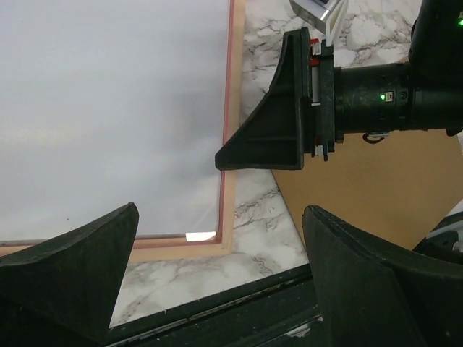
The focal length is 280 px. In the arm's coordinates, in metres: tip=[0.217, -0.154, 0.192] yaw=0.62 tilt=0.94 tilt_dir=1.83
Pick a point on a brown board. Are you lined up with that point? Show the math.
Brown board: at (394, 187)
Where the gripper would land, going straight down: (156, 192)
Error right in the picture ≈ 0.385 m
Error up in the picture ≈ -0.006 m
Picture right, in the arm's axes = (cos(yaw), sin(yaw)) = (cos(0.62), sin(0.62)) = (0.814, 0.581)
Picture up, in the arm's axes = (-sin(yaw), cos(yaw)) = (-0.581, 0.814)
Move = error right × picture right + error up × picture up = 0.385 × (0.814, 0.581) + (-0.006) × (-0.581, 0.814) = (0.317, 0.219) m
Goal = tip + move = (0.217, -0.154) + (0.317, 0.219) = (0.534, 0.065) m
Length of the move = √(0.317² + 0.219²) = 0.385 m
Lined up (within 0.02 m)? 0.385 ≥ 0.02, so no
